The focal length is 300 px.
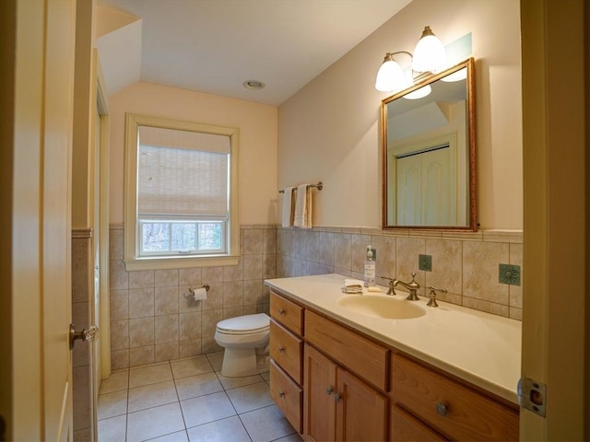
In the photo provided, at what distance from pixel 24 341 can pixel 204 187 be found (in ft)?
8.72

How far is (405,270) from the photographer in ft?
5.49

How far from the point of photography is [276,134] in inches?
125

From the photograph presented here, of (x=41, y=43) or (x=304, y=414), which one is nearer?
(x=41, y=43)

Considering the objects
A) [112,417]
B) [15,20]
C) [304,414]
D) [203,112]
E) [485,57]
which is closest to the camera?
[15,20]

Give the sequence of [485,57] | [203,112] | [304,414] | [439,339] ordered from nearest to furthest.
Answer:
[439,339], [485,57], [304,414], [203,112]

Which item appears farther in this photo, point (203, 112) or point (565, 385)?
point (203, 112)

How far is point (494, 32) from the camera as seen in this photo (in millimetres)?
1275

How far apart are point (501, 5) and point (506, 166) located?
2.22ft

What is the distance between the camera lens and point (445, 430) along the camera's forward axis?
33.8 inches

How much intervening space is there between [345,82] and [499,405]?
204cm

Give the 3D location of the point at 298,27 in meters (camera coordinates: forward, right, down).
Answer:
(1.88, 0.02, -1.23)

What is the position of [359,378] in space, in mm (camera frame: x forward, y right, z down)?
(1194, 261, 631)

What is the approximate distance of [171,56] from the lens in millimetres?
2215

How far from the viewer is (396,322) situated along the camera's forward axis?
1.18 metres

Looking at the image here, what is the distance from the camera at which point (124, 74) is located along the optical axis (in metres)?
2.28

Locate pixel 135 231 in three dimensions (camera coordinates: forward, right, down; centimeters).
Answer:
(257, -138, 9)

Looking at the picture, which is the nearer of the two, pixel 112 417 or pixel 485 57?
pixel 485 57

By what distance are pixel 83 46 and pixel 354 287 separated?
69.6 inches

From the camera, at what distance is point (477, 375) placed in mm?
774

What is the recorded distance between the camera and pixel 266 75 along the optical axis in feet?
8.25

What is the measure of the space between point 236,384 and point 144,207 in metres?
1.67

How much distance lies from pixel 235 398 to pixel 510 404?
189cm
